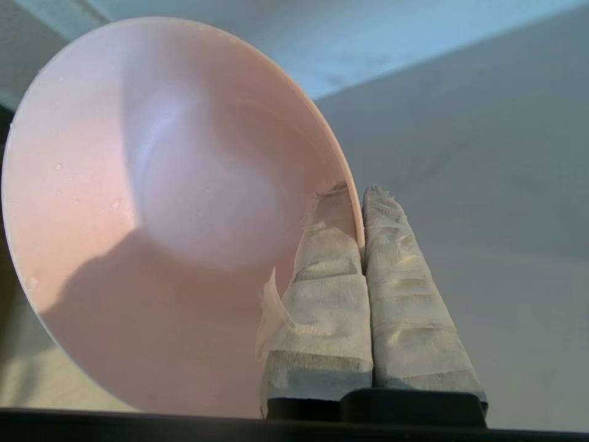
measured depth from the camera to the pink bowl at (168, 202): 17.3 cm
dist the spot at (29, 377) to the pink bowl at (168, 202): 24.7 cm
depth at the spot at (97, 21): 39.1 cm
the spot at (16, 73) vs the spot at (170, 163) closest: the spot at (170, 163)
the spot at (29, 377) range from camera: 31.7 cm
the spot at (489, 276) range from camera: 32.5 cm
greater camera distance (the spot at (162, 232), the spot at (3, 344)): the spot at (3, 344)
